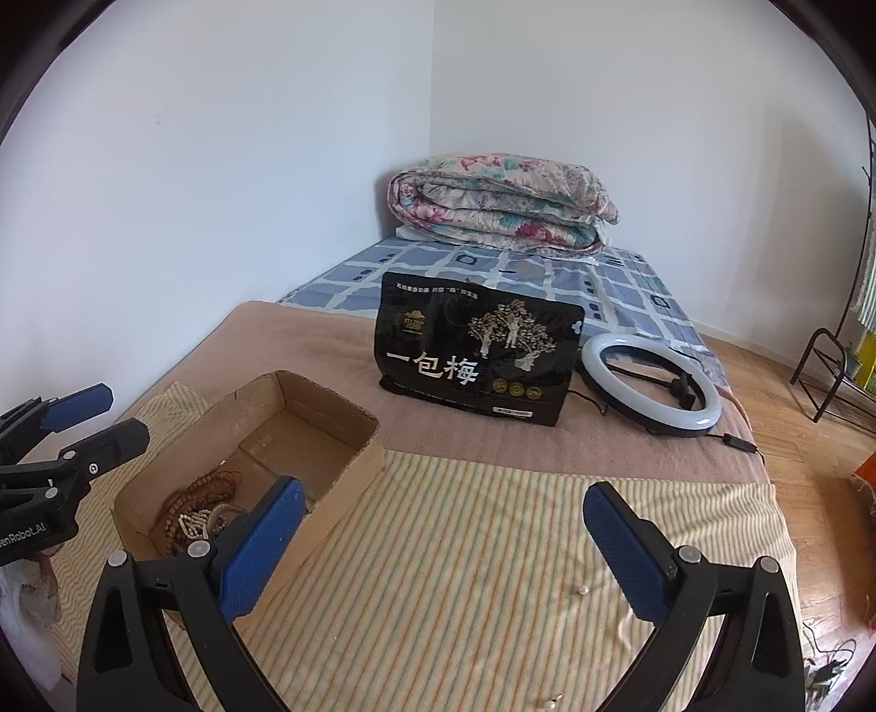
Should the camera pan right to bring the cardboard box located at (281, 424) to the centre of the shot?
No
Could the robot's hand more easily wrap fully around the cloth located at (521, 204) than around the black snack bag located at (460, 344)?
No
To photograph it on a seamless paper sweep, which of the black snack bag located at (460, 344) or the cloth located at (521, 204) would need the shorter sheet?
The black snack bag
